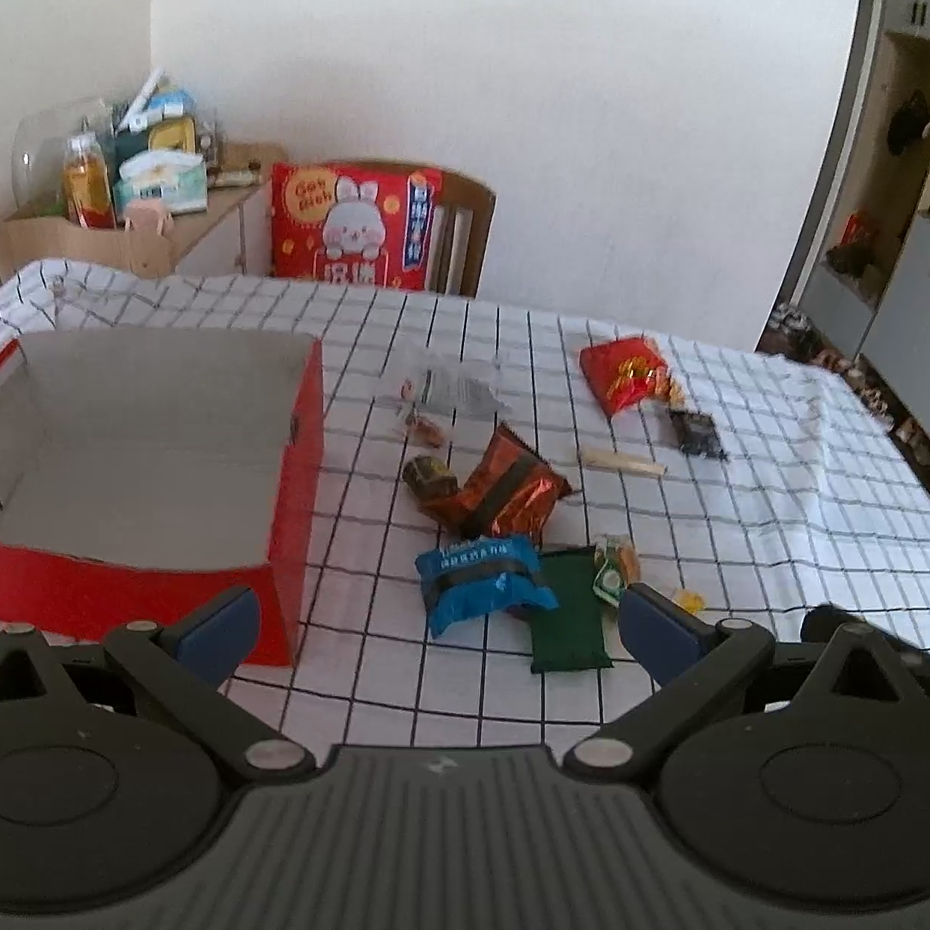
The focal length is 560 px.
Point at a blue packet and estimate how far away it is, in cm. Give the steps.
Pixel: (481, 577)
Edges: (422, 596), (540, 568)
Apparent size = √((540 − 422)² + (596 − 568)²) = 121 px
True size ≈ 7.7 cm
Distance = focal length × true size ÷ apparent size = 560 × 7.7 ÷ 121 = 35.6 cm
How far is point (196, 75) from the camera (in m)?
0.951
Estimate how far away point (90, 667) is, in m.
0.078
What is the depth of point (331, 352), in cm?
56.6
